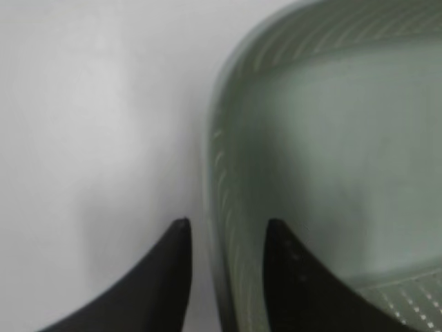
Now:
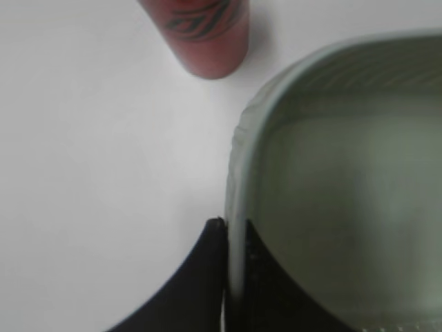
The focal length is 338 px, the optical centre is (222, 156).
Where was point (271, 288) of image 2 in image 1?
on the gripper
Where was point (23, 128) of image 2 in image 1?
out of view
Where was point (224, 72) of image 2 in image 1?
out of view
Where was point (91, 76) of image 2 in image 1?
out of view
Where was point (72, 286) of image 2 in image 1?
out of view
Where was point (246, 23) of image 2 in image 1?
out of view
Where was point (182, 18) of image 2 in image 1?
out of view
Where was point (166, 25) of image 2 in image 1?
out of view
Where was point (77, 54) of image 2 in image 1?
out of view
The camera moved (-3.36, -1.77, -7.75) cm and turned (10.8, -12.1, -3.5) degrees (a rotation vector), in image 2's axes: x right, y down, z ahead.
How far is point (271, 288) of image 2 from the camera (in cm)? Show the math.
Match in image 1: it moves with the camera, so can't triangulate
Estimated depth: about 7.7 cm
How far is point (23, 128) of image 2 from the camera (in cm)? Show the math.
Match in image 1: out of view, so can't triangulate
Estimated depth: about 26.0 cm
